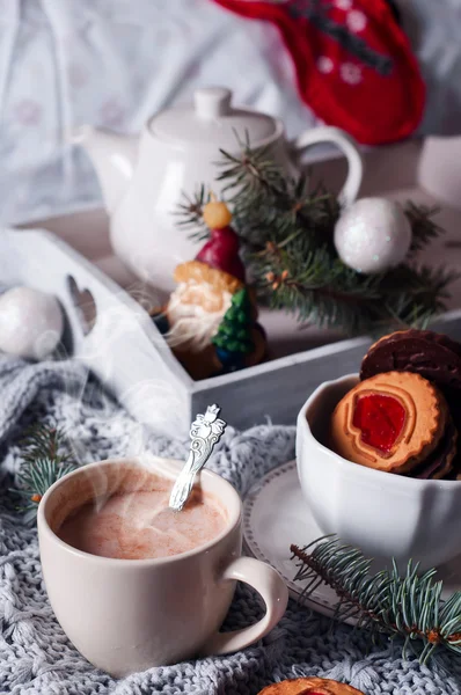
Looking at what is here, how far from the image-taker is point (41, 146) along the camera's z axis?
1.50 m

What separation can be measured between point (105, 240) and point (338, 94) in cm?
61

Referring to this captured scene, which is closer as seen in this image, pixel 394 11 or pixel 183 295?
pixel 183 295

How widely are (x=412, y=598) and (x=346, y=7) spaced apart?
4.08ft

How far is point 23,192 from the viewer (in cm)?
152

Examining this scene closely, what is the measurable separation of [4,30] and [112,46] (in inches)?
7.2

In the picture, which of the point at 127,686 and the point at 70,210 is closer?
the point at 127,686

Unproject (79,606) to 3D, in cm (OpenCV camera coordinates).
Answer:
(-9, 15, 51)

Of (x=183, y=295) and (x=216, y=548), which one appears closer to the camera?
(x=216, y=548)

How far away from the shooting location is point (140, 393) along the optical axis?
2.66ft

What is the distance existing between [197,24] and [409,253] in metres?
0.73

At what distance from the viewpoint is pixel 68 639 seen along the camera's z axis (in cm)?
58

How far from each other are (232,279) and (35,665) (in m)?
0.41

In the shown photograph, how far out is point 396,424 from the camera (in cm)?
59

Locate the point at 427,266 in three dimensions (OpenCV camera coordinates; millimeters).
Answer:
(243, -99, 1060)

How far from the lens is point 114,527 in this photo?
0.55 metres

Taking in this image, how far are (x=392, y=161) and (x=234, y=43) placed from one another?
378 millimetres

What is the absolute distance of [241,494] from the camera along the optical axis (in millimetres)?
707

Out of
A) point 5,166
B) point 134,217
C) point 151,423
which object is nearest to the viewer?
point 151,423

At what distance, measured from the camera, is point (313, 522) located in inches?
26.3

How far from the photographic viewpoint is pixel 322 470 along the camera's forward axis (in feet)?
1.93

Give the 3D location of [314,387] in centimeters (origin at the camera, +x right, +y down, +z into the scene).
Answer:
(8, 4, 82)

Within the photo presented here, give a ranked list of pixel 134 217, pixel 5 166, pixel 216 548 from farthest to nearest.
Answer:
pixel 5 166 > pixel 134 217 > pixel 216 548
